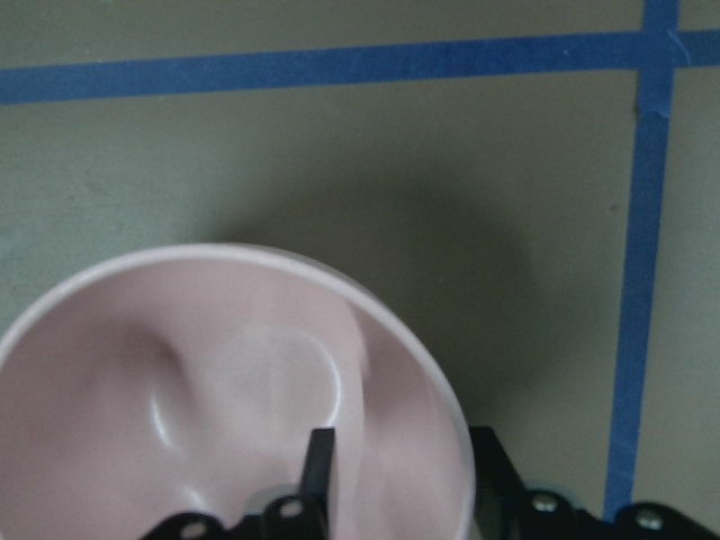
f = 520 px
[request] How far back from the lens is the spot at pixel x=556, y=308? Tell me briefly.
[reply] Somewhere near 0.168m.
[request] What's the depth of the spot at pixel x=502, y=338 in this frame? Tell me briefly.
[reply] Depth: 0.171m.
[request] How far off is the spot at pixel x=657, y=429 from whoever took this picture? Tell me briefly.
[reply] About 0.178m from the camera.
[request] How far is the spot at pixel x=403, y=161 from where the picture was taken? Tell me briefly.
[reply] Depth: 0.157m.
[request] What depth would a depth sensor at the camera report for the spot at pixel x=650, y=250? Tell me briefly.
[reply] Around 0.162m.
